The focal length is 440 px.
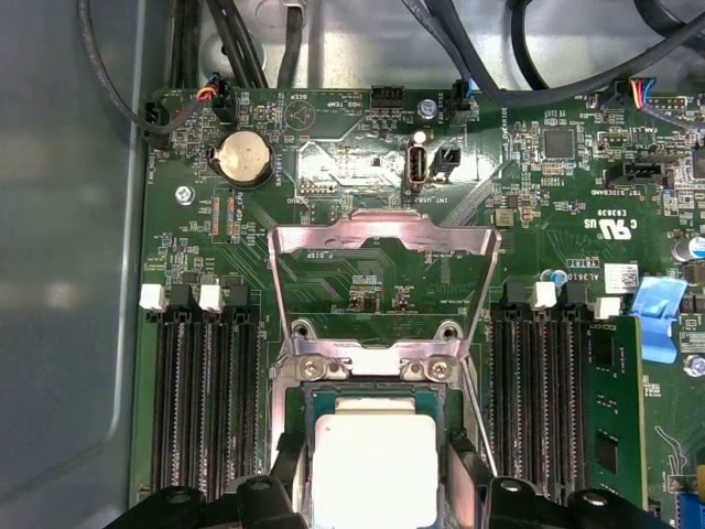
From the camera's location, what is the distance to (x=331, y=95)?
0.17 metres

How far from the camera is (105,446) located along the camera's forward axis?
5.86 inches

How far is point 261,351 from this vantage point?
0.535 ft

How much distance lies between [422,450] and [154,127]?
0.481 ft

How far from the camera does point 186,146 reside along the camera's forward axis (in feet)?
0.56

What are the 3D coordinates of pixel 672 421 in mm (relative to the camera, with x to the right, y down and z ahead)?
(120, 57, 161)

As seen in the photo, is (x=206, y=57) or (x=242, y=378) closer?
(x=242, y=378)

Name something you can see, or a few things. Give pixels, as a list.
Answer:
- cpu cover (381,236)

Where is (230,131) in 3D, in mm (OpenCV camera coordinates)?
(-47, -54, 172)

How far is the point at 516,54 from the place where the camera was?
18.2 cm

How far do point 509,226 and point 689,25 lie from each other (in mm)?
95

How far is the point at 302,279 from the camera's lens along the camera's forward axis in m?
0.17

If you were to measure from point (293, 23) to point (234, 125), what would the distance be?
58mm

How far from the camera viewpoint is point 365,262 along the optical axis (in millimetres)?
167

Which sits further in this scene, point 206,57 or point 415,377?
point 206,57

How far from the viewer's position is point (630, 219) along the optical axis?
0.17 metres

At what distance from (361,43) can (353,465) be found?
0.559 ft
